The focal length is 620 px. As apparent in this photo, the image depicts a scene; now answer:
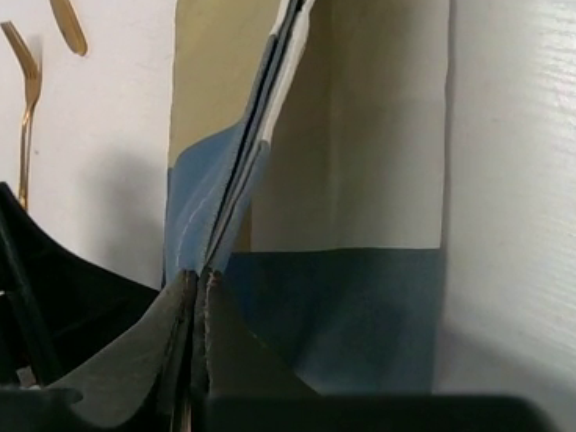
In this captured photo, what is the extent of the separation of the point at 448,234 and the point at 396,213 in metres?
0.024

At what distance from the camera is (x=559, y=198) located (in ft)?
0.737

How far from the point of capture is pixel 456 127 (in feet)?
0.820

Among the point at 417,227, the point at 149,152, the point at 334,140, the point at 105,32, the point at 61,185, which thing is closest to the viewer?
the point at 417,227

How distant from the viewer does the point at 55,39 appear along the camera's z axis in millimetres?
474

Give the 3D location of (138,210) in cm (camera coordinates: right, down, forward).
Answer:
(-9.8, -0.4, 39.4)

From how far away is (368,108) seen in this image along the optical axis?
0.276 metres

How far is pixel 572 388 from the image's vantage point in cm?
22.1

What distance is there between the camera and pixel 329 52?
0.291 meters

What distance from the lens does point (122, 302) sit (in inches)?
12.01

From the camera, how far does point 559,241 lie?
0.736 ft

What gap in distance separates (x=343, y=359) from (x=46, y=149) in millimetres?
322

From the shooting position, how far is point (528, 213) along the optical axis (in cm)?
23.2

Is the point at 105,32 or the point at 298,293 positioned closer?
the point at 298,293

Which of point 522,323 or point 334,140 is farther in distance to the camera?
point 334,140

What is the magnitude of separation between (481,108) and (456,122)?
0.011m

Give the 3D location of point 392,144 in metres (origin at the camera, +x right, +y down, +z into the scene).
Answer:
(0.044, -0.030, 0.268)

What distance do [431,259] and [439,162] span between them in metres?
0.039

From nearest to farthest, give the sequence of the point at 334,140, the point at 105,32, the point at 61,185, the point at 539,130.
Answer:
the point at 539,130 → the point at 334,140 → the point at 105,32 → the point at 61,185

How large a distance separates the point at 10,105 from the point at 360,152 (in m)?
0.385

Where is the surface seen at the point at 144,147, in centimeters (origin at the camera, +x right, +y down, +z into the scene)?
(-9.3, -4.4, 38.9)

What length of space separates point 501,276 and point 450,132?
0.196 ft

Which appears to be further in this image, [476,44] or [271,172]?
[271,172]
